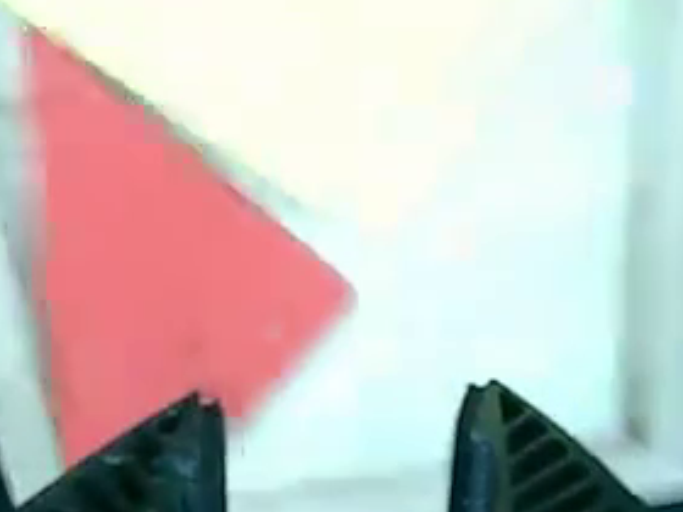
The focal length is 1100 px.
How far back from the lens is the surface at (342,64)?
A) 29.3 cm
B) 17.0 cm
B
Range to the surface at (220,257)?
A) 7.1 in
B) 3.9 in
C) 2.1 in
A
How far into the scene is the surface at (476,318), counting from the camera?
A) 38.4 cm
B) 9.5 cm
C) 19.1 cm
C
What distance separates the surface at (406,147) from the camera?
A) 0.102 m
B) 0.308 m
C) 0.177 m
C
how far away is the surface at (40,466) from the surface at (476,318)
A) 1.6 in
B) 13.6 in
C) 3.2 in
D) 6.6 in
C
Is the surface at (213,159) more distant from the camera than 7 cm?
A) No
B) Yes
B
